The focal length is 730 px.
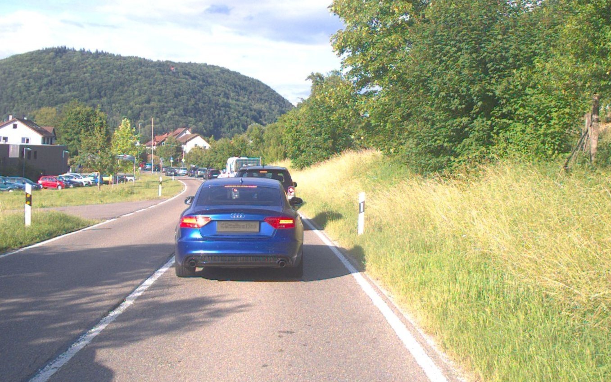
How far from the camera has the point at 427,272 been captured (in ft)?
30.7

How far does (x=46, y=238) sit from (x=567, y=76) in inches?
431

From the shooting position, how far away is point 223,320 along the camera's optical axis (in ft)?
24.8

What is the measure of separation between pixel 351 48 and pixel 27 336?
82.9 ft

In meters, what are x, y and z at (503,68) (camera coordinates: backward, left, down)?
(-23.31, -6.39, -3.76)

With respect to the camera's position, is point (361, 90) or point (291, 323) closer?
point (291, 323)

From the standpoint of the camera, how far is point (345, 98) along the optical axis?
33389 millimetres

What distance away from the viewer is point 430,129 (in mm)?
24281

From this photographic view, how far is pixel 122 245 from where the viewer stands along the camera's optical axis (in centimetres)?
1457

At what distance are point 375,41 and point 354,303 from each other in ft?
73.0

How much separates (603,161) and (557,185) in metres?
2.79

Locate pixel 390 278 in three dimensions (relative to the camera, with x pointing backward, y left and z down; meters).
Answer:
(-9.97, -1.16, 1.14)

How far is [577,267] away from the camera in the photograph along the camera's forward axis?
804 cm

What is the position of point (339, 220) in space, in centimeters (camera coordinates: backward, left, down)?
(-2000, -94, 77)

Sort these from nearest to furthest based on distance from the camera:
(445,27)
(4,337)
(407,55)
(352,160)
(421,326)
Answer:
(4,337)
(421,326)
(445,27)
(407,55)
(352,160)

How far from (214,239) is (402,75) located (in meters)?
21.1

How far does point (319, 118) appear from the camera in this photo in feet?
207

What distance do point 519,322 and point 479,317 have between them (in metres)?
0.49

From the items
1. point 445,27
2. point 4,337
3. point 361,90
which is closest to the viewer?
point 4,337

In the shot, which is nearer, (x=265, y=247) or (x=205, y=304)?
(x=205, y=304)

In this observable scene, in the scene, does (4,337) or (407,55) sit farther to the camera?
(407,55)

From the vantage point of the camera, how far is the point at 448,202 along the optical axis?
611 inches

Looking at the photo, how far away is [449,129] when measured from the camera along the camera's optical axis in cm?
2365
